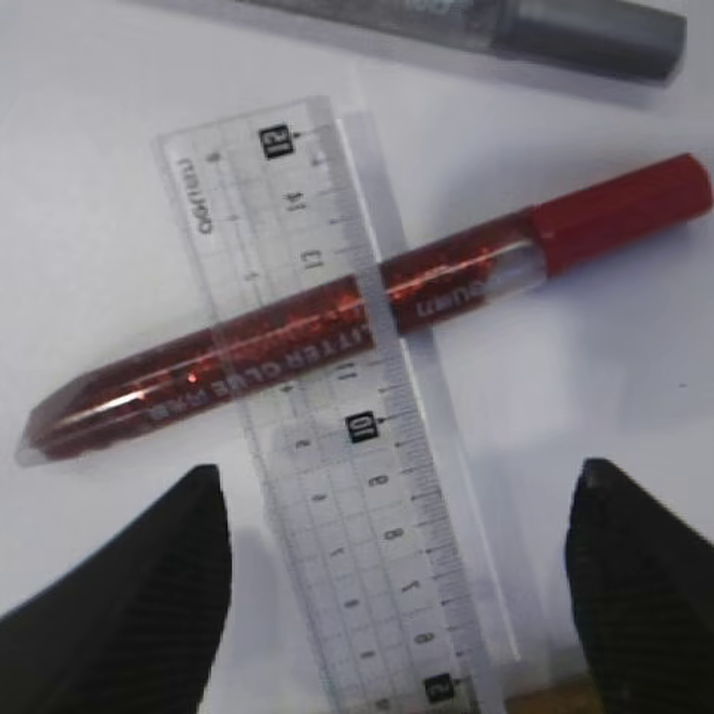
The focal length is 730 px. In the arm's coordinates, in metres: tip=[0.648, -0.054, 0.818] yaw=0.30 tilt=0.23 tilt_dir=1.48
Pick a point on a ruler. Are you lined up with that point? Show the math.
Ruler: at (357, 430)
Where the gripper would land: (392, 459)
Error right in the picture ~ -0.006 m
Error up in the picture ~ 0.005 m
Picture right, in the arm's axes = (cos(yaw), sin(yaw)) = (cos(0.30), sin(0.30)) = (0.955, 0.296)
Picture up, in the arm's axes = (-sin(yaw), cos(yaw)) = (-0.296, 0.955)
Move = error right * picture right + error up * picture up = -0.006 * (0.955, 0.296) + 0.005 * (-0.296, 0.955) = (-0.007, 0.003) m
Target = tip + move = (0.648, -0.054) + (-0.007, 0.003) = (0.641, -0.051) m
Length of the move = sqrt((-0.007)**2 + 0.003**2) = 0.008 m
Lined up (within 0.02 m)? 0.008 < 0.02, so yes
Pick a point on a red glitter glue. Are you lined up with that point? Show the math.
Red glitter glue: at (445, 277)
Where the gripper would land: (392, 459)
Error right in the picture ~ 0.010 m
Error up in the picture ~ 0.032 m
Picture right, in the arm's axes = (cos(yaw), sin(yaw)) = (cos(0.30), sin(0.30)) = (0.955, 0.296)
Picture up, in the arm's axes = (-sin(yaw), cos(yaw)) = (-0.296, 0.955)
Move = error right * picture right + error up * picture up = 0.010 * (0.955, 0.296) + 0.032 * (-0.296, 0.955) = (0.000, 0.034) m
Target = tip + move = (0.648, -0.054) + (0.000, 0.034) = (0.648, -0.020) m
Length of the move = sqrt(0.000**2 + 0.034**2) = 0.034 m
Lined up (within 0.02 m)? 0.034 >= 0.02, so no
